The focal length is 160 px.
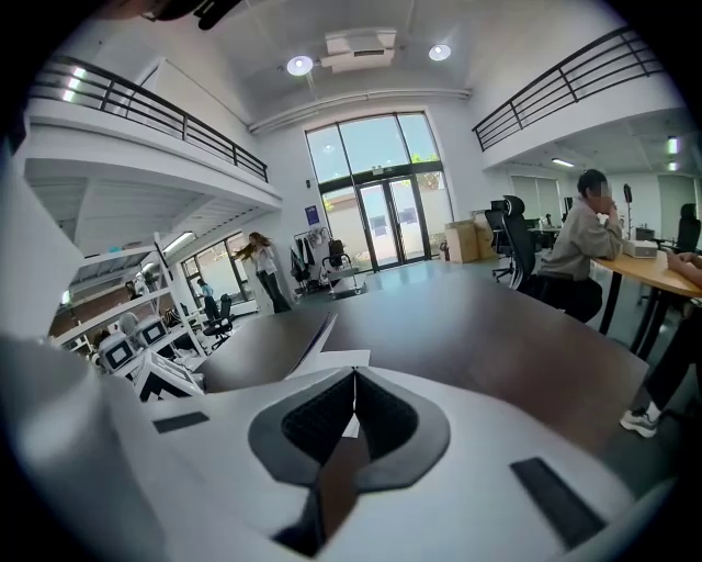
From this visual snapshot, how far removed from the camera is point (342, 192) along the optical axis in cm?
414.7

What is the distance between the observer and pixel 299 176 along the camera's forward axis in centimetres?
376.7

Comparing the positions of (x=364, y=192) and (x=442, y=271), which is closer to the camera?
(x=442, y=271)

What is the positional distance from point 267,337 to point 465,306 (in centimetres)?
78.1

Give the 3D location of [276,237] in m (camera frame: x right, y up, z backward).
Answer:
(-2.096, 1.284, -4.127)

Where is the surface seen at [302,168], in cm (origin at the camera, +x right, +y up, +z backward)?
(-138.1, 307.3, -371.6)

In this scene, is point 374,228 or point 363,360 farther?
point 374,228

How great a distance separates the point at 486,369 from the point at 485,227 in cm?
442.9

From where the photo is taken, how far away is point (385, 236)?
14.801 ft

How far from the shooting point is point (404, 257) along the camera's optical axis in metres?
4.653

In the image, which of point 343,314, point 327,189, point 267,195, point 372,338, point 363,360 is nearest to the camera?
point 363,360

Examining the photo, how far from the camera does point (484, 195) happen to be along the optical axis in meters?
3.706

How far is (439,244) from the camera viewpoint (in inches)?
177.30

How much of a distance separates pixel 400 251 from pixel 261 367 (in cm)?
461.5

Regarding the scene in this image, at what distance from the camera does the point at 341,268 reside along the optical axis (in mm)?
4292

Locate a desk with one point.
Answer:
(647, 270)

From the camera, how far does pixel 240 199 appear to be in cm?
251.1

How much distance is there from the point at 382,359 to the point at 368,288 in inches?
125.21

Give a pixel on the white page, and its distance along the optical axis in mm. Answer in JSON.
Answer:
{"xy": [336, 359], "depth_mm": 429}
